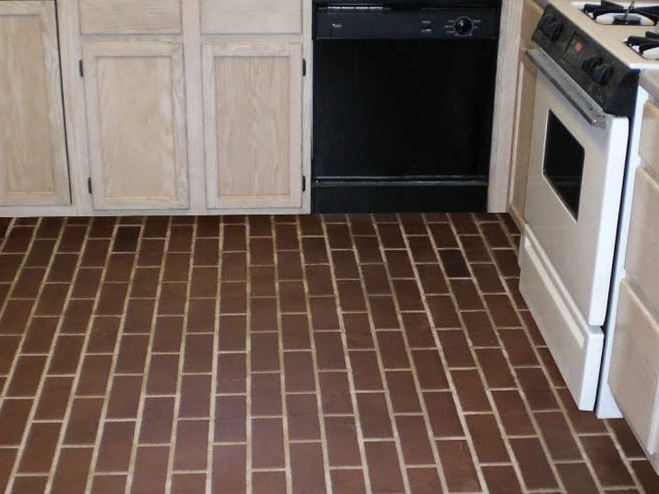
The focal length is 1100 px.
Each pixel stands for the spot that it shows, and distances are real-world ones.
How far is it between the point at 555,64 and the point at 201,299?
51.9 inches

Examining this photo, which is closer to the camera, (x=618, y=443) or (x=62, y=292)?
(x=618, y=443)

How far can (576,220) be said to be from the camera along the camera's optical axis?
297cm

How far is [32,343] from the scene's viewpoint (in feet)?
10.7

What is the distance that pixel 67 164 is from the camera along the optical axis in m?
4.08

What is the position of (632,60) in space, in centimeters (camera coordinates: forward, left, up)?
(267, -72, 45)

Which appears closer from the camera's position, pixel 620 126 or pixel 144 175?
pixel 620 126

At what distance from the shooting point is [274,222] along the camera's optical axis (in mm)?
4132

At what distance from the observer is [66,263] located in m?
3.78

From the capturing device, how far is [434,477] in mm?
2695

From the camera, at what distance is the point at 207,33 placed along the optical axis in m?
3.91

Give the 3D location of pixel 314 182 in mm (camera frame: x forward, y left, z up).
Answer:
(4160, 57, 243)

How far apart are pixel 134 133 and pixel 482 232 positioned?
1327 millimetres

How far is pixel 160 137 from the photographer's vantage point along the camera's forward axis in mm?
4049

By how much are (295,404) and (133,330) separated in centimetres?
65

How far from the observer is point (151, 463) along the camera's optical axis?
2727mm

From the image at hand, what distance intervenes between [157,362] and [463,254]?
4.05 ft

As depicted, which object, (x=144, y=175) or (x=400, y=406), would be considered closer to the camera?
(x=400, y=406)

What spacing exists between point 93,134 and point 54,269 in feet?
1.89

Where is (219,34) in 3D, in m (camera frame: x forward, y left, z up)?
(3.92, 0.39, 0.76)

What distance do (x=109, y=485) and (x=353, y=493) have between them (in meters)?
0.59
